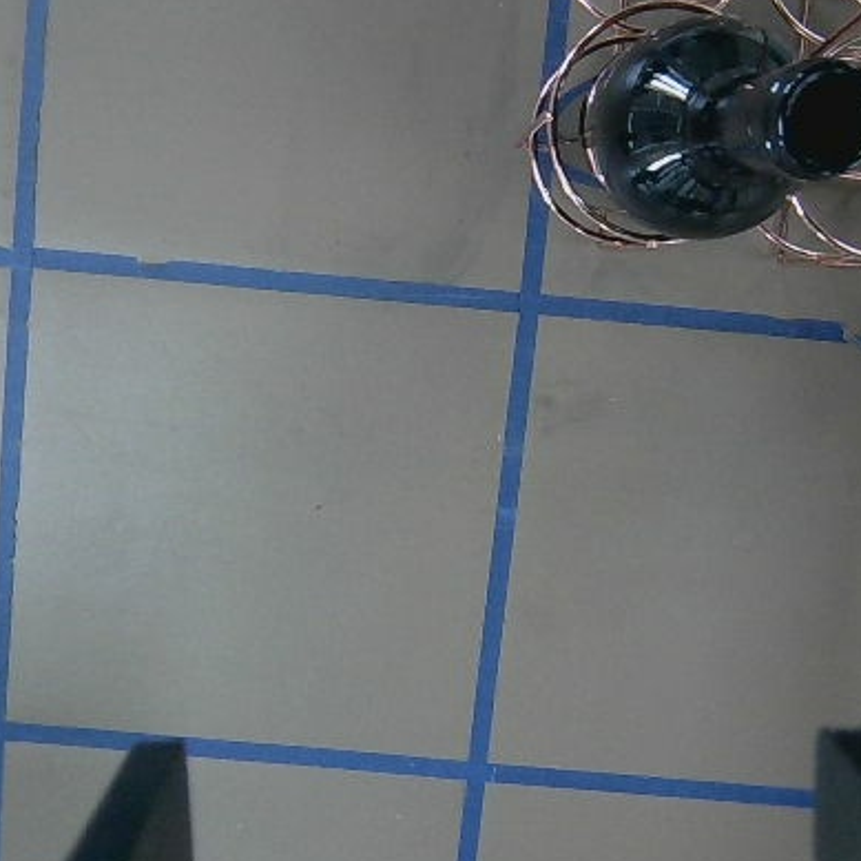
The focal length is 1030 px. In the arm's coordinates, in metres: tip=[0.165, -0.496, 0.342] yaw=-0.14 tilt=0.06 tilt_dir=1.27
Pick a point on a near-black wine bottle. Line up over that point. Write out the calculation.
Near-black wine bottle: at (707, 122)
Going straight down, the gripper lands at: (438, 460)
Gap right in the picture ≈ 0.075 m
Gap up in the picture ≈ 0.122 m
Picture right, in the arm's axes = (cos(yaw), sin(yaw)) = (cos(-0.14), sin(-0.14)) = (0.990, -0.140)
Picture up, in the arm's axes = (-sin(yaw), cos(yaw)) = (0.140, 0.990)
Move = gap right * picture right + gap up * picture up = 0.075 * (0.990, -0.140) + 0.122 * (0.140, 0.990) = (0.091, 0.110) m
Goal = tip + move = (0.165, -0.496) + (0.091, 0.110) = (0.256, -0.386) m
Length of the move = sqrt(0.091^2 + 0.110^2) = 0.143 m
Lined up already (within 0.02 m)? 0.143 >= 0.02, so no
